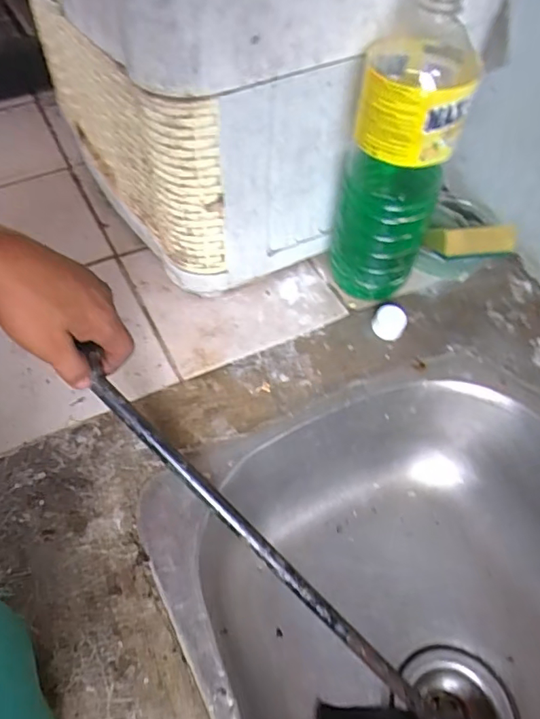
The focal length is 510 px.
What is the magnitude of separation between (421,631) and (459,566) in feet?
0.276

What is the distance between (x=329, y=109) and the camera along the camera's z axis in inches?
19.08

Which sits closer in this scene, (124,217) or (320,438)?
(320,438)

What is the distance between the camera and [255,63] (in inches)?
15.62

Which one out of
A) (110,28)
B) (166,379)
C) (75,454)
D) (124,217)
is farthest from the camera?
(124,217)

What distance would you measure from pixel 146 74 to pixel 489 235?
347mm

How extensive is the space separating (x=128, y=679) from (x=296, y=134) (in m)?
0.464

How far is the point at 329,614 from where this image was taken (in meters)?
0.442

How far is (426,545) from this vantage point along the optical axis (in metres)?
0.580

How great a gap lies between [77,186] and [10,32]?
285 mm

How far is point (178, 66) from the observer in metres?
0.374

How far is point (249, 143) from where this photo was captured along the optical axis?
17.38 inches

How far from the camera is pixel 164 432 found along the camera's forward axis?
0.469m

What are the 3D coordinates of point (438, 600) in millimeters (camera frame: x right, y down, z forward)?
(182, 262, 552)

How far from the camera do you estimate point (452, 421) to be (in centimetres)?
55.1

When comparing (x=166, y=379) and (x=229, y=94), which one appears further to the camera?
(x=166, y=379)

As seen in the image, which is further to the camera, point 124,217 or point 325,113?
point 124,217

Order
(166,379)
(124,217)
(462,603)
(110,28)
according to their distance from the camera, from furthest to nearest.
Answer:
(124,217) → (462,603) → (166,379) → (110,28)

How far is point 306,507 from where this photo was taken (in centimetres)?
56.6

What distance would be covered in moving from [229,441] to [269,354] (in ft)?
0.337

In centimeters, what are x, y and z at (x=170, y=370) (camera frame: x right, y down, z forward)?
(-9.9, 1.1, 50.5)

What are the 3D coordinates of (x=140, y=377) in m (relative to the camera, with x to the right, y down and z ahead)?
(-0.128, 0.018, 0.501)

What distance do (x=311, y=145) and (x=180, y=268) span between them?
0.175 metres
